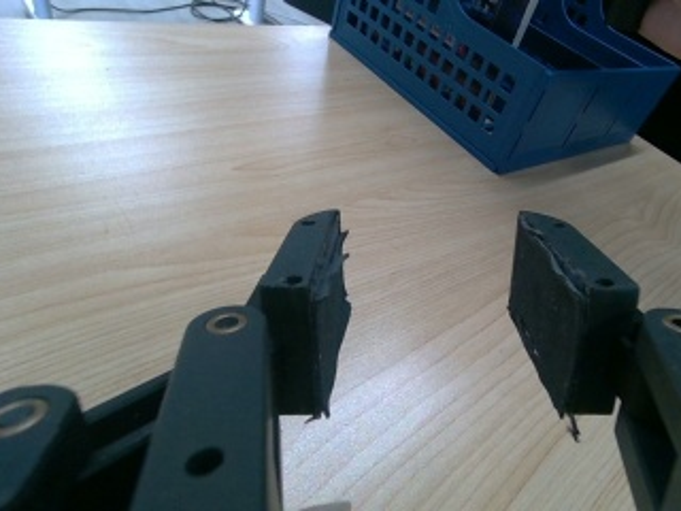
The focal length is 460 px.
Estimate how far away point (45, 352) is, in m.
0.17
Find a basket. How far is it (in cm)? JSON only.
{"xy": [541, 90], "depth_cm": 33.5}
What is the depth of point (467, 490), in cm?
18.4
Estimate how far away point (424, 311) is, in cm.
24.7
